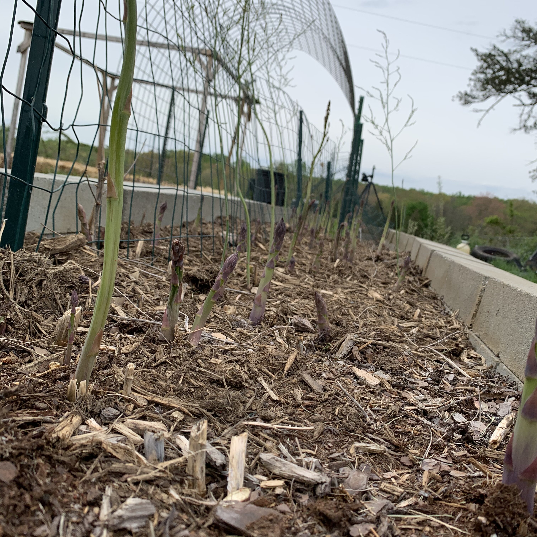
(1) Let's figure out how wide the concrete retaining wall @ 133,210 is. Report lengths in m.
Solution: 0.201 m
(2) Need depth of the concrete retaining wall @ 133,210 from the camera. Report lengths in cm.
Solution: 358.9 cm
